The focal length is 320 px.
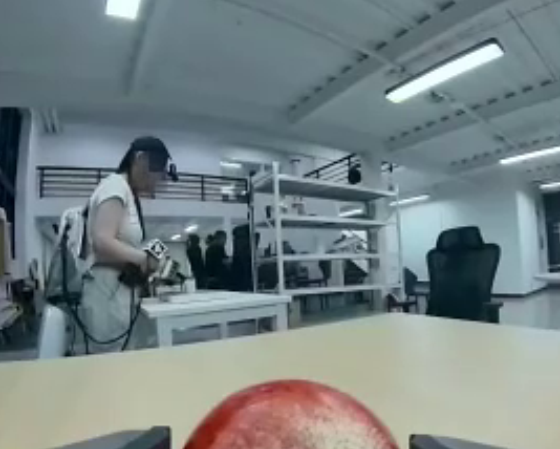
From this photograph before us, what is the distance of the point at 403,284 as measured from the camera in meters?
3.968

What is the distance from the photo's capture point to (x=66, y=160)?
22.724 ft

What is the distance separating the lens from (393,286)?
3.868m

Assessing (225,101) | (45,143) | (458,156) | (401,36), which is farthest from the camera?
(45,143)

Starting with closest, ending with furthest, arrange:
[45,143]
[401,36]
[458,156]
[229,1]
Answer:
[229,1] < [401,36] < [458,156] < [45,143]

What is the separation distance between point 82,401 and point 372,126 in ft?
15.236

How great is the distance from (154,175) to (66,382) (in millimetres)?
1281

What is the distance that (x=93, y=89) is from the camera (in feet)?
9.609

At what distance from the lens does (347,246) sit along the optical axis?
3863 millimetres

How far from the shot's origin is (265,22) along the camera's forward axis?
2.441 meters

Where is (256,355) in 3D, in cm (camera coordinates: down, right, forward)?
(19.1, -3.5, 43.7)

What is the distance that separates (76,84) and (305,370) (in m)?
3.606

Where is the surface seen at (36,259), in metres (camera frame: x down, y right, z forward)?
(0.633, -5.848, 6.590)

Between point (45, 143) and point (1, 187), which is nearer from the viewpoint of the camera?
point (1, 187)

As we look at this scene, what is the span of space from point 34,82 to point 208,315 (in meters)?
3.128

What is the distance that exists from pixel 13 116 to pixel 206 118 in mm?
5243

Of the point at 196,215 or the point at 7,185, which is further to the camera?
the point at 196,215

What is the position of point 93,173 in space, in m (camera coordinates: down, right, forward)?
(-1.403, -4.663, 7.462)

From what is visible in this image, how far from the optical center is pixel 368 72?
9.519 ft

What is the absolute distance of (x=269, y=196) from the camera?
3654 millimetres

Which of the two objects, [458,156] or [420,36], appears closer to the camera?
[420,36]

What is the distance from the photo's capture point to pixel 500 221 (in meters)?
4.618

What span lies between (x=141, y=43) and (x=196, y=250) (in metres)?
2.813
